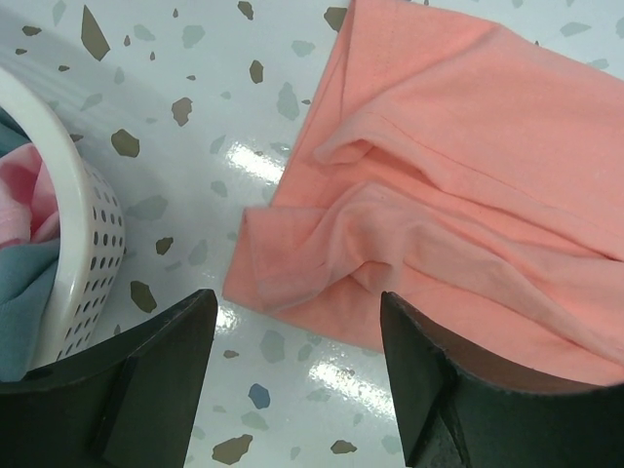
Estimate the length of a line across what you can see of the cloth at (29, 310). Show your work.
Physical size: about 4.2 cm
Opposite edges: (29, 244), (29, 365)
Size in the image = 365 - 244 = 121 px
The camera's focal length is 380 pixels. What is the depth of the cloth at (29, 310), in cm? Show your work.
Distance = focal length * physical size / size in the image = 380 * 4.2 / 121 = 13.2 cm
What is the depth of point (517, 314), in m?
0.230
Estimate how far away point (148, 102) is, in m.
0.225
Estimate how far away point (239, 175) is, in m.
0.227
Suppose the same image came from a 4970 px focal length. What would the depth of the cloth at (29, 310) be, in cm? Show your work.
Distance = focal length * physical size / size in the image = 4970 * 4.2 / 121 = 172.5 cm
